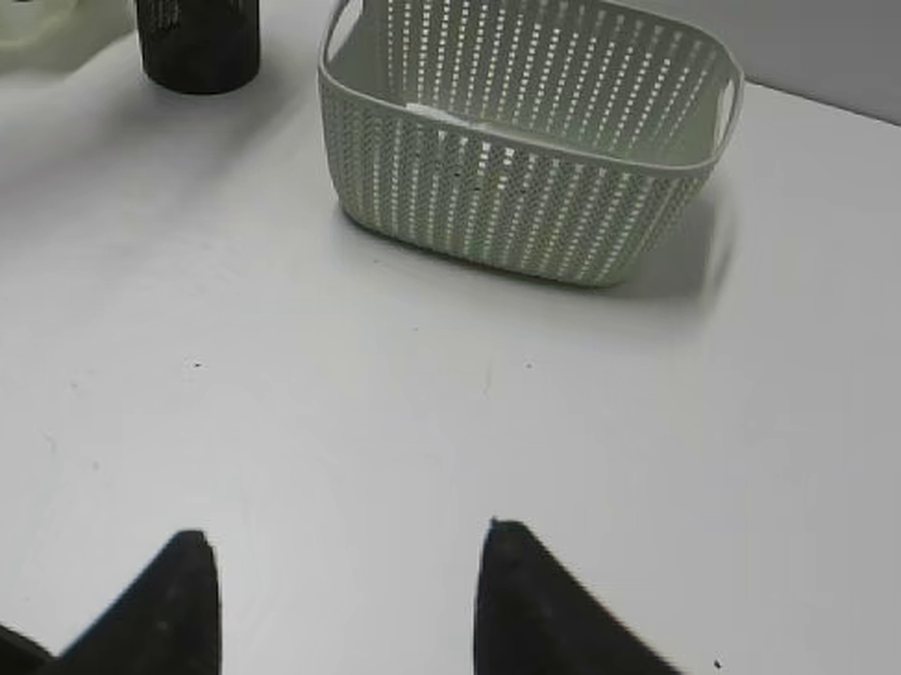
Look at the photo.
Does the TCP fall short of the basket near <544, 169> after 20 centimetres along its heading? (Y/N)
Y

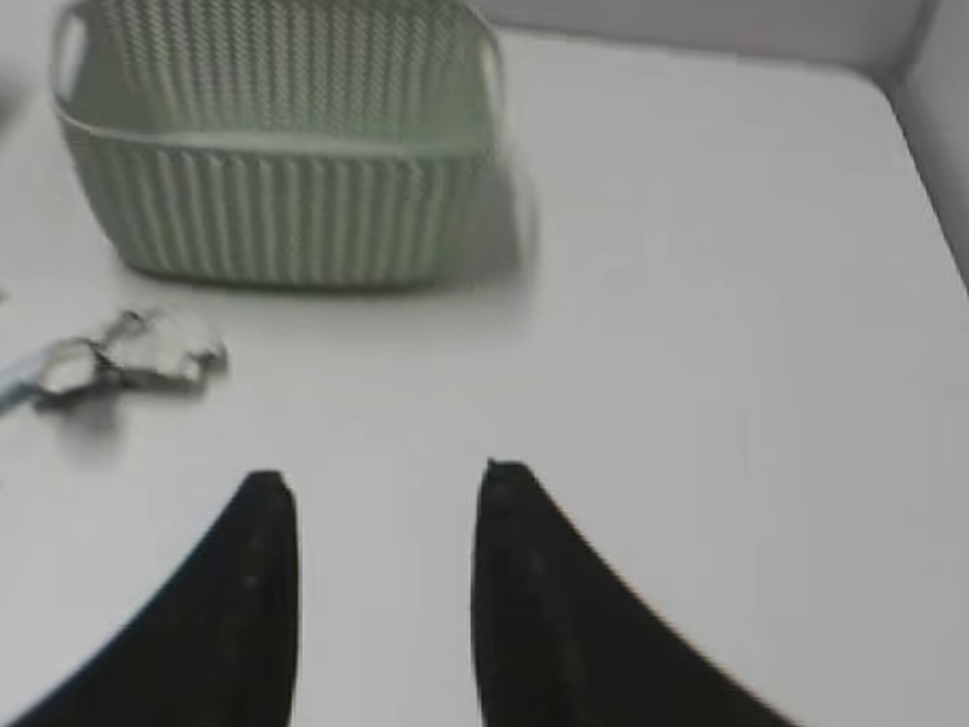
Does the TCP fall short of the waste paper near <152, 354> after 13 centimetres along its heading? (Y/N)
Y

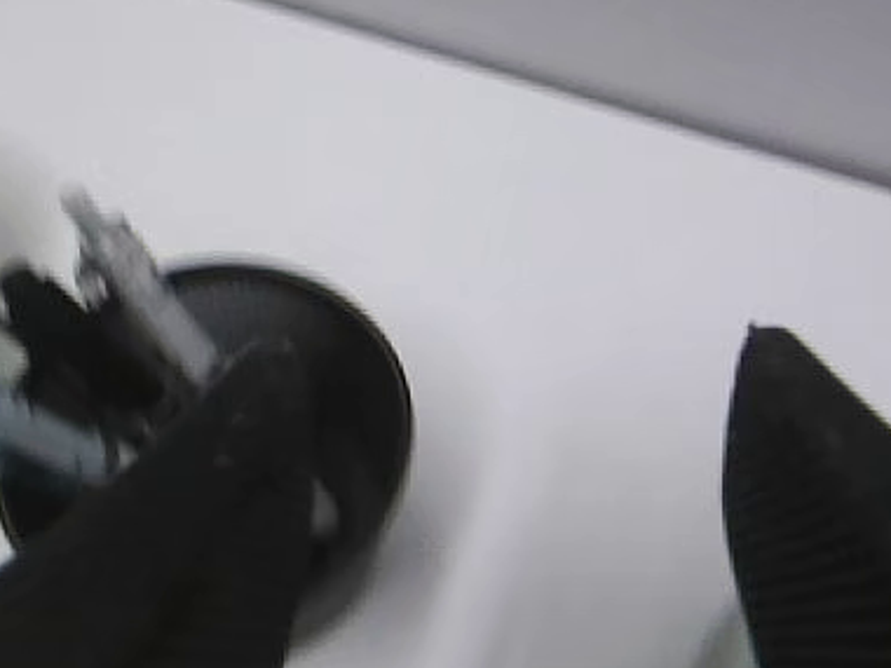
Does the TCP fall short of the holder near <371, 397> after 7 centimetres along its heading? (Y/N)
Y

